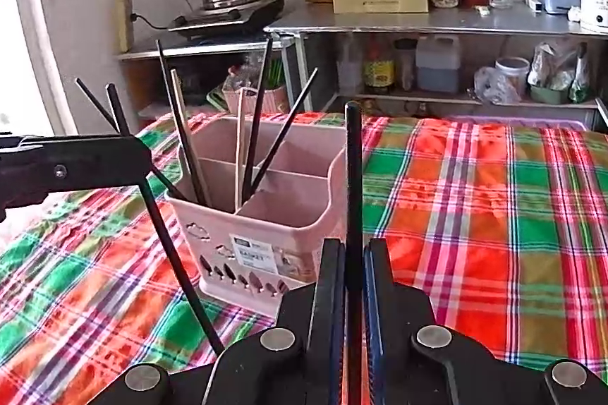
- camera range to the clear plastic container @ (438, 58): 150.3 centimeters
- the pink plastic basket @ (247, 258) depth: 32.9 centimeters
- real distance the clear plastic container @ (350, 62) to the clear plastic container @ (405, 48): 21.2 centimeters
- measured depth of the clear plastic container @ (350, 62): 158.9 centimeters
